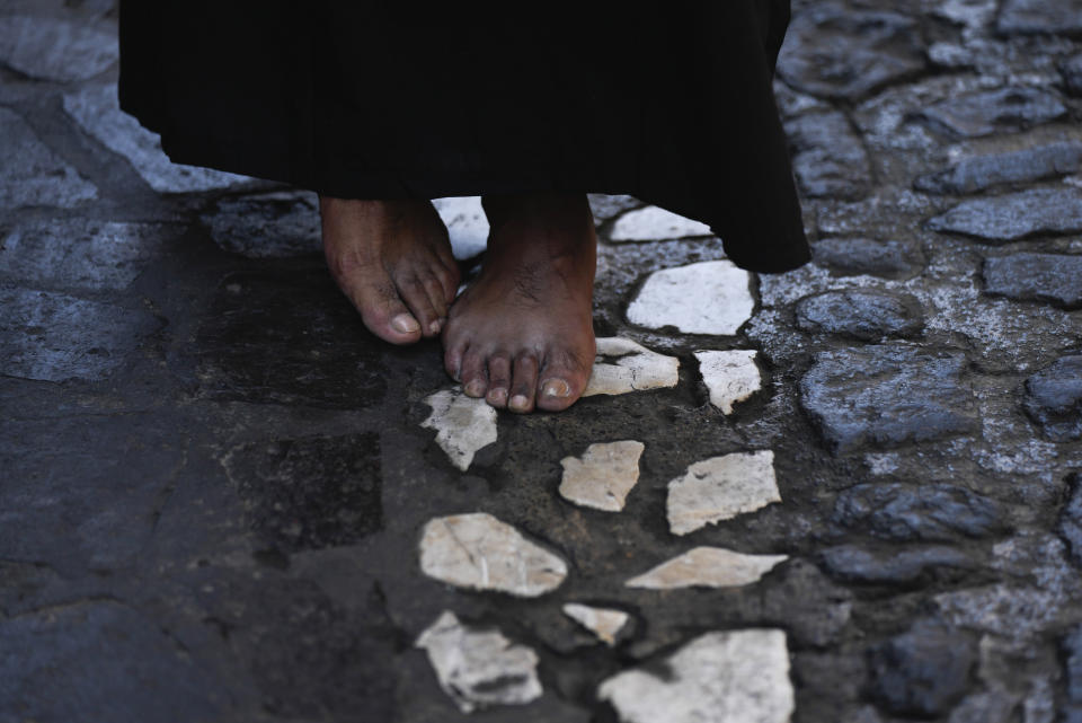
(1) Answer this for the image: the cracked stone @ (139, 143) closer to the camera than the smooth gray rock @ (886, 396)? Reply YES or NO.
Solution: NO
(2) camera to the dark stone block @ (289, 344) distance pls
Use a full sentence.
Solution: The z-distance from the camera to the dark stone block @ (289, 344) is 108.5 cm.
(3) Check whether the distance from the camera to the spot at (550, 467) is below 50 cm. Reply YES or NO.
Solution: NO
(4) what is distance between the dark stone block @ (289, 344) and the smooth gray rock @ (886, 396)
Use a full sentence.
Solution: In the real scene, the dark stone block @ (289, 344) and the smooth gray rock @ (886, 396) are separated by 40.8 cm, point to point.
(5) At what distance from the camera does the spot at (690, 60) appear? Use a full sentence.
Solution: From the viewpoint of this photo, the spot at (690, 60) is 95.3 cm away.
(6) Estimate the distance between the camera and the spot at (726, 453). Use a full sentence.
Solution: The distance between the lens and the spot at (726, 453) is 98.9 cm.
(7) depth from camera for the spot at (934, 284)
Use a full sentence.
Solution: The distance from the camera to the spot at (934, 284) comes out to 114.5 cm.
